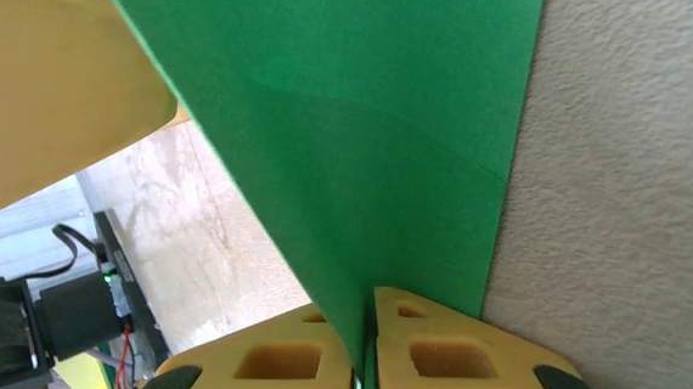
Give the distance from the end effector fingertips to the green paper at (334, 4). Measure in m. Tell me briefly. The straight-line distance between the gripper tips and the green paper at (334, 4) is 0.059 m.
